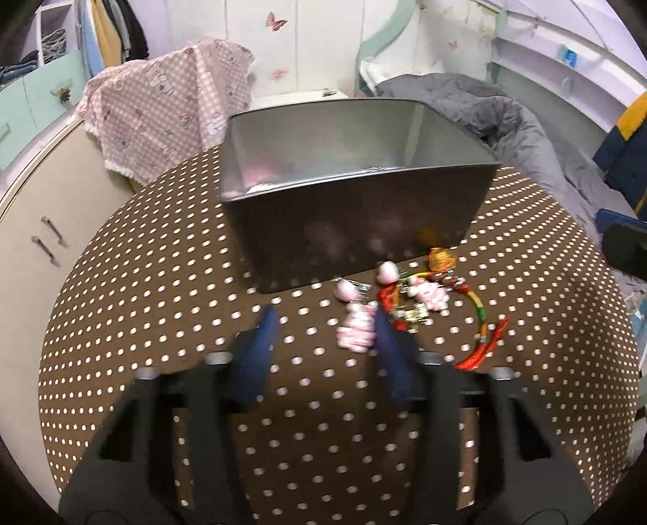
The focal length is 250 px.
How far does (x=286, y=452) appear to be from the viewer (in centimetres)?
8.2

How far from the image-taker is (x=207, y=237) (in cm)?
16.1

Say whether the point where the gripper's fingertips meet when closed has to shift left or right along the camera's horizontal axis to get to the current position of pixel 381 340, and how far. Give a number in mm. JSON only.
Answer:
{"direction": "right", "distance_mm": 23}

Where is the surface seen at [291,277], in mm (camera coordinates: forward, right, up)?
(129, -18, -14)

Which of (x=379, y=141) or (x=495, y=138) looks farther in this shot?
(x=495, y=138)

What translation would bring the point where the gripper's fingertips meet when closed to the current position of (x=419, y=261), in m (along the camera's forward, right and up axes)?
(0.017, 0.058, 0.027)

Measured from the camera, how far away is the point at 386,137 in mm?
180

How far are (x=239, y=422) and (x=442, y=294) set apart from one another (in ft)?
0.41

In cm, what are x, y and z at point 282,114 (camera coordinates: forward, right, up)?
(14.5, -2.8, 8.8)

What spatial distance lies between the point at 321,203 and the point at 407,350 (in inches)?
2.49

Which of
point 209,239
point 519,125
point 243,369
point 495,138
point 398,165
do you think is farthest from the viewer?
point 495,138

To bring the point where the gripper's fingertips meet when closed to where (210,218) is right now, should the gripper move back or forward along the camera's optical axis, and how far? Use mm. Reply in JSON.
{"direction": "forward", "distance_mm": 42}

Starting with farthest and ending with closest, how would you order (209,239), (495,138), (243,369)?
(495,138) > (209,239) > (243,369)

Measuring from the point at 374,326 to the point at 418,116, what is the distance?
0.16 m

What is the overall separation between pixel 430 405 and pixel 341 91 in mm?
1720

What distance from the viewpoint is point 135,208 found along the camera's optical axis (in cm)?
18.3

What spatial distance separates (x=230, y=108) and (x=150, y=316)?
0.98 metres

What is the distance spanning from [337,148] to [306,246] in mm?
101

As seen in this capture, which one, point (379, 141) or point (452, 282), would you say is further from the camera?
point (379, 141)

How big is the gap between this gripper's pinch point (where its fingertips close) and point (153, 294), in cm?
10.9

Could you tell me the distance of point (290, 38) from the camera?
41.43 inches

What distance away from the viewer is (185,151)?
739mm

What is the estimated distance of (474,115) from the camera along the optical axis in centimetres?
83.5

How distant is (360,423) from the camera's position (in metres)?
0.09

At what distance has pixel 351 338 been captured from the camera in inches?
4.57

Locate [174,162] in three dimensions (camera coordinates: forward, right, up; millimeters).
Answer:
(755, -550, 318)

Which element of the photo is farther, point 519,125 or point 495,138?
point 495,138
